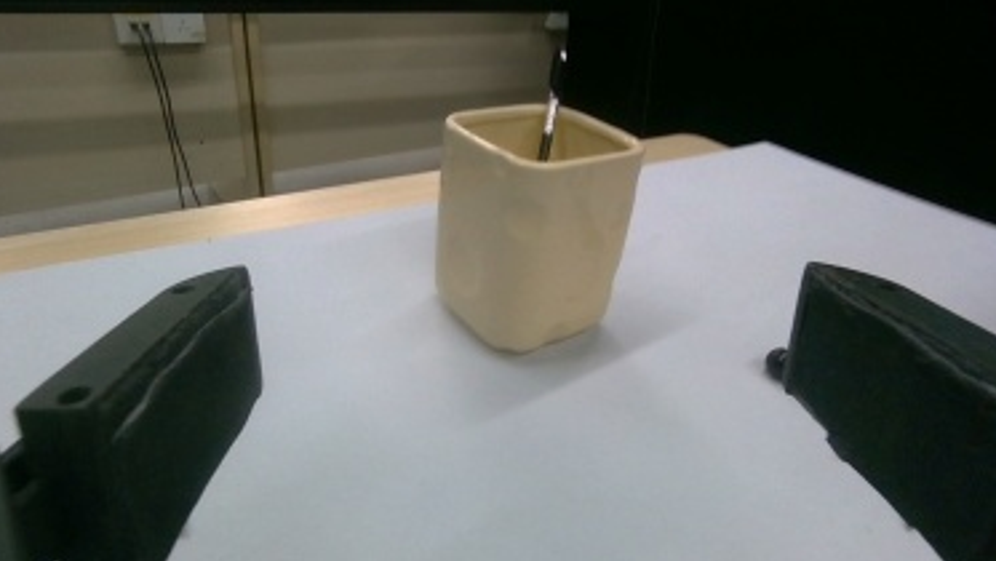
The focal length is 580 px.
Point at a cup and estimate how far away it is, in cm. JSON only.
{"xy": [538, 225], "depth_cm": 25.8}
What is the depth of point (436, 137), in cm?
176.5
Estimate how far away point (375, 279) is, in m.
0.357
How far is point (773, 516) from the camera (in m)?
0.230
